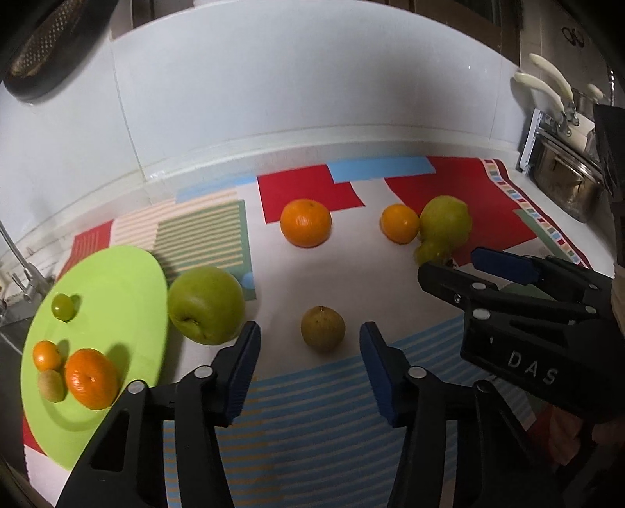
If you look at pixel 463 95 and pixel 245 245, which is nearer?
pixel 245 245

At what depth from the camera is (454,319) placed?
0.487 ft

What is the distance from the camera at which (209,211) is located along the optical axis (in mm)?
243

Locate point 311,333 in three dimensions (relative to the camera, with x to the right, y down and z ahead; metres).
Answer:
(0.001, 0.038, 0.131)

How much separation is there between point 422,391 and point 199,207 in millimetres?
266

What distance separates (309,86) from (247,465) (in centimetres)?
34.7

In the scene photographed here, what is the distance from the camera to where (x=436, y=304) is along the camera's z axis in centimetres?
15.8

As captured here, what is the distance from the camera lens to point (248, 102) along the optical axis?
223mm

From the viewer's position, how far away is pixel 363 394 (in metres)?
0.12

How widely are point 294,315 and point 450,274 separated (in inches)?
4.00

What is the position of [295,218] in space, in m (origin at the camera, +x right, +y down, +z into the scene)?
(-0.012, -0.037, 0.185)

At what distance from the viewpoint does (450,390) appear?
6.5 centimetres

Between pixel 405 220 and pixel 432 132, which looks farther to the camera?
pixel 432 132

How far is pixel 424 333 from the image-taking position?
0.14m

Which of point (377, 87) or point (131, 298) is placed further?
point (377, 87)

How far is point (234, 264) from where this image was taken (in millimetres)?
194

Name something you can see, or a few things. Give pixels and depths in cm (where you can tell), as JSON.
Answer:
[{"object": "small brownish-green fruit", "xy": [323, 329], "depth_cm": 12.9}, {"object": "green apple", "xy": [206, 305], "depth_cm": 11.9}, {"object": "lime-green plate", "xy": [116, 281], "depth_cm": 17.1}, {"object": "tangerine", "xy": [91, 378]}]

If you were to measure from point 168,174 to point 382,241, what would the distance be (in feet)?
0.86
